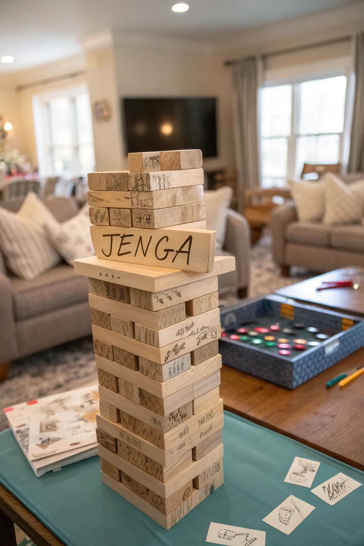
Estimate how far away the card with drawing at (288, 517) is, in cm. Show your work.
Edge pixels: (263, 521), (314, 507)
Real size ≈ 10.1 cm
Size in pixels = √((314 − 263)² + (521 − 507)²) = 53 px
Focal length ≈ 450 px
Distance from the camera = focal length × real size ÷ size in pixels = 450 × 10.1 ÷ 53 = 85.8 cm
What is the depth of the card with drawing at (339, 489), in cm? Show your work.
Edge pixels: (311, 491), (361, 485)
Real size ≈ 10.3 cm
Size in pixels = √((361 − 311)² + (491 − 485)²) = 50 px
Distance from the camera = focal length × real size ÷ size in pixels = 450 × 10.3 ÷ 50 = 92.7 cm
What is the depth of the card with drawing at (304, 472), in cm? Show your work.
Edge pixels: (306, 458), (297, 485)
Real size ≈ 6.1 cm
Size in pixels = √((306 − 297)² + (485 − 458)²) = 28 px
Distance from the camera = focal length × real size ÷ size in pixels = 450 × 6.1 ÷ 28 = 98.0 cm
